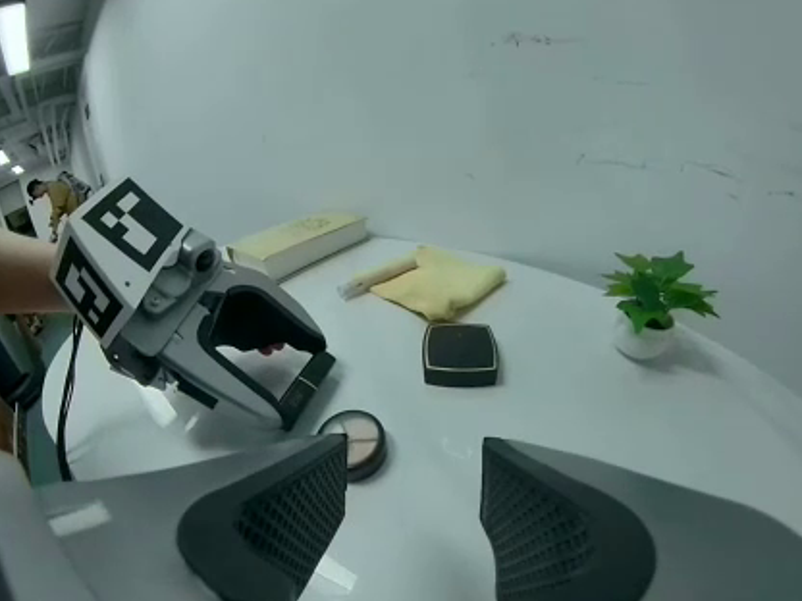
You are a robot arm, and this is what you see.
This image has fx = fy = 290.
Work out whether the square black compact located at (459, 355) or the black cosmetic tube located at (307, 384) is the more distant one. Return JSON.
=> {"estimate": "square black compact"}
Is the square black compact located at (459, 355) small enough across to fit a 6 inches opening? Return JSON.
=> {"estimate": true}
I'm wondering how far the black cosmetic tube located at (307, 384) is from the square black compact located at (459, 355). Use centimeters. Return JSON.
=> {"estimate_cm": 13.1}
